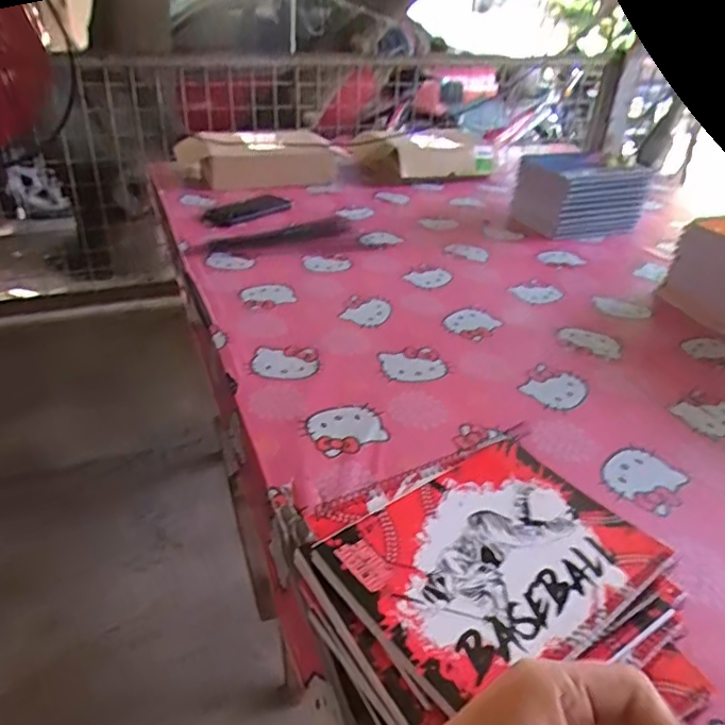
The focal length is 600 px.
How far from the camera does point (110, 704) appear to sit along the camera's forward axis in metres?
1.292

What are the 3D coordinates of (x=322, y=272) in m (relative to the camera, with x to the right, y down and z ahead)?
(-0.063, -0.142, 0.950)

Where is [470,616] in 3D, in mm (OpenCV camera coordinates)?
(65, 152, 359)

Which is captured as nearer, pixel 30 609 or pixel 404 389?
pixel 404 389

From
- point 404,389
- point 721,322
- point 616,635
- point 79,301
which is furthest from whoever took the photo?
point 79,301

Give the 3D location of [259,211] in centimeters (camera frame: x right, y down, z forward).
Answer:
(-19.7, -29.1, 115.3)

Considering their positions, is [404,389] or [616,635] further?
[404,389]

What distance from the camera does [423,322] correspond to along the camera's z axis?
81.0cm

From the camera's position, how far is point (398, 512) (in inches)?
16.68

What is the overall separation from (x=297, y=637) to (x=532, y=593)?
0.703 feet

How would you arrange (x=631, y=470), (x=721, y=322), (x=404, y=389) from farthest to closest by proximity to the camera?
1. (x=721, y=322)
2. (x=404, y=389)
3. (x=631, y=470)

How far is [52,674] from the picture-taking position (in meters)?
1.281

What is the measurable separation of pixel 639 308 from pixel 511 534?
595 mm

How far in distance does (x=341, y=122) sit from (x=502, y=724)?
168.5 centimetres

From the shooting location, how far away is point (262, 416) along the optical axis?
0.623m

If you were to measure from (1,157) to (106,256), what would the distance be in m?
0.397

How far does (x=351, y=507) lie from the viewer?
16.81 inches

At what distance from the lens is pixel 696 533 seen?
0.520 m

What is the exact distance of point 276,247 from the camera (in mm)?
1016

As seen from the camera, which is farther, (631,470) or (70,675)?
(70,675)

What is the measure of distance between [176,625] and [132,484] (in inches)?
16.74

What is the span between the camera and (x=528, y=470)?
1.543 ft

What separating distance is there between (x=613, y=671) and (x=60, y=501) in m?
1.620
